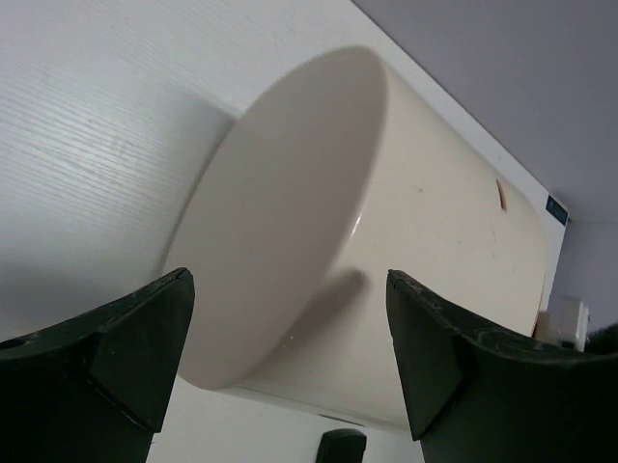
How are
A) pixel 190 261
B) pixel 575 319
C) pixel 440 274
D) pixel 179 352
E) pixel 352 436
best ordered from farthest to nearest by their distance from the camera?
pixel 352 436
pixel 575 319
pixel 190 261
pixel 440 274
pixel 179 352

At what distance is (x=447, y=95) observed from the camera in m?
0.567

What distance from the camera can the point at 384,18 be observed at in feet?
1.515

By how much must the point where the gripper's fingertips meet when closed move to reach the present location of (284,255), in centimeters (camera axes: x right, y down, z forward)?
(-0.3, -0.7, 3.4)

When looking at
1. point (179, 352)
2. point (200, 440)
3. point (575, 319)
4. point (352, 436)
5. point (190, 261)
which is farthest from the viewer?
point (352, 436)

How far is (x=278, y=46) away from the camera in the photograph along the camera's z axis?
405 millimetres

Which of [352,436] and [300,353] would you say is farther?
[352,436]

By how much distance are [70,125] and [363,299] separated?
0.283 m

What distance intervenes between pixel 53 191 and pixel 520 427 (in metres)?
0.344

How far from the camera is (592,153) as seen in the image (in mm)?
594

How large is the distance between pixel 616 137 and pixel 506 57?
0.754 feet

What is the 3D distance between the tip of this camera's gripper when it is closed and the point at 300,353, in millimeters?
38

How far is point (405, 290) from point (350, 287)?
0.041 m

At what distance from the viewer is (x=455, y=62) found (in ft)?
1.624

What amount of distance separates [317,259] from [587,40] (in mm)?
436

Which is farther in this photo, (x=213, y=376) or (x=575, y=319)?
(x=575, y=319)

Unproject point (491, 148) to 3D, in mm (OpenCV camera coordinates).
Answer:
(324, -149, 643)

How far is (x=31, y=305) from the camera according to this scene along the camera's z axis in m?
0.299

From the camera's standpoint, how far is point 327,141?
19.8 cm

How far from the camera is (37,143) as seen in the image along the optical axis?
0.294 metres

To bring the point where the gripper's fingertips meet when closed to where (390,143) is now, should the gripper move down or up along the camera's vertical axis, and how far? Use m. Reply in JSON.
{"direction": "up", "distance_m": 0.058}

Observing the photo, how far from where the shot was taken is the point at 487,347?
73 mm

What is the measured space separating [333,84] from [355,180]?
0.087 metres

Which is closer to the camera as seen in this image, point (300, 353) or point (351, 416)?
point (300, 353)

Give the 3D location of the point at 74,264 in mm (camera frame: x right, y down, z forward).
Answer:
(-190, 25, 314)

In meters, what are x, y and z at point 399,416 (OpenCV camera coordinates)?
(0.055, 0.102, 0.213)

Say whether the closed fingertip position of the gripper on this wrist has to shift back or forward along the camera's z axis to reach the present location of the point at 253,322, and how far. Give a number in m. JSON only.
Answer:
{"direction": "forward", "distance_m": 0.030}
